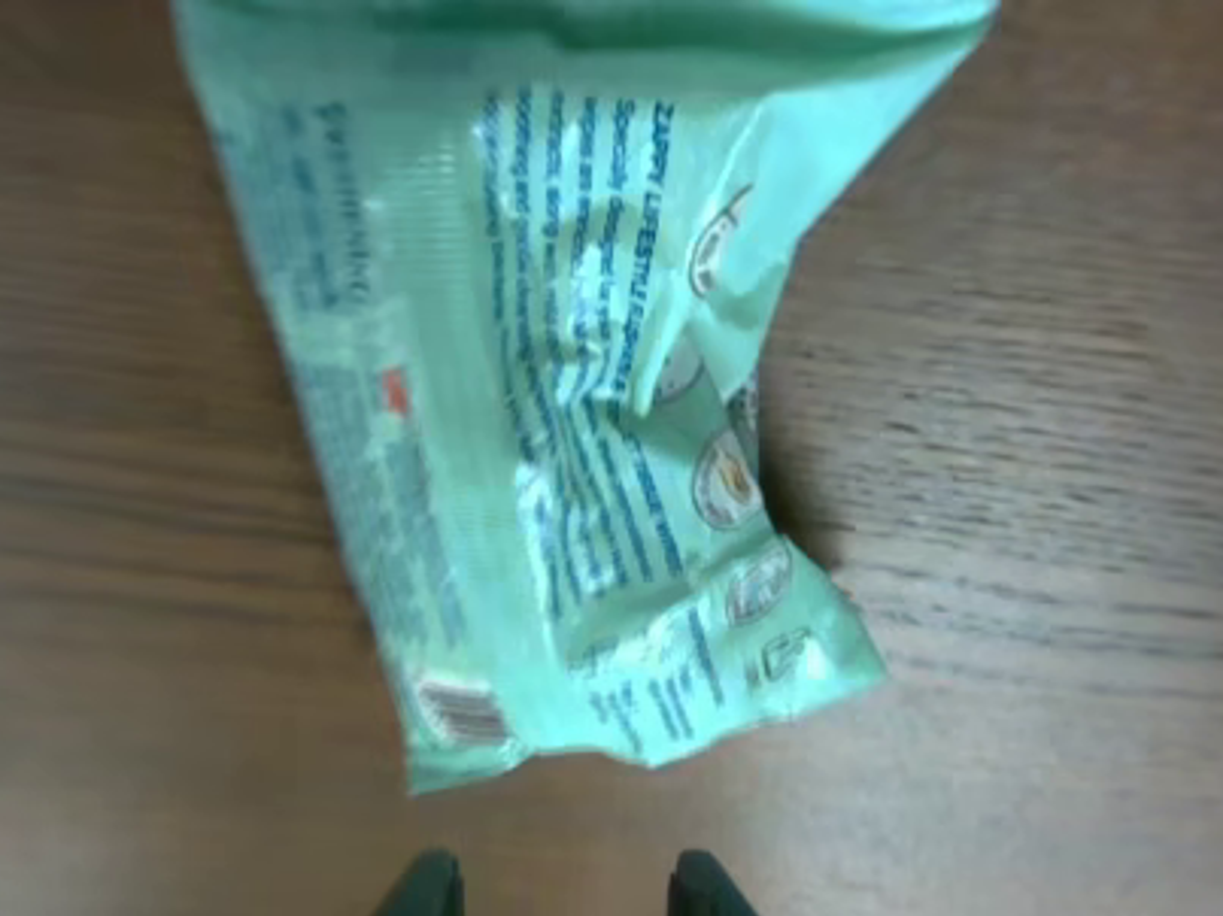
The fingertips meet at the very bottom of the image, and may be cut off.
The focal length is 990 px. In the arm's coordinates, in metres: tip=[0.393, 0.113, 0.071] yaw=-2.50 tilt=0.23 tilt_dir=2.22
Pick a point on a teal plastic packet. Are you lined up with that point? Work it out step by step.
Teal plastic packet: pixel (535, 177)
Going straight down, the gripper lands at: (557, 576)
Offset right in the image ≈ -0.002 m
Offset up in the image ≈ 0.052 m
Image right, in the arm's axes = (cos(yaw), sin(yaw)) = (cos(-2.50), sin(-2.50)) = (-0.801, -0.598)
Image up, in the arm's axes = (-sin(yaw), cos(yaw)) = (0.598, -0.801)
Move = offset right × image right + offset up × image up = -0.002 × (-0.801, -0.598) + 0.052 × (0.598, -0.801) = (0.033, -0.040) m
Target = tip + move = (0.393, 0.113) + (0.033, -0.040) = (0.426, 0.073) m
Distance to move = √(0.033² + (-0.040)²) = 0.052 m
Lined up (within 0.02 m)? 0.052 ≥ 0.02, so no
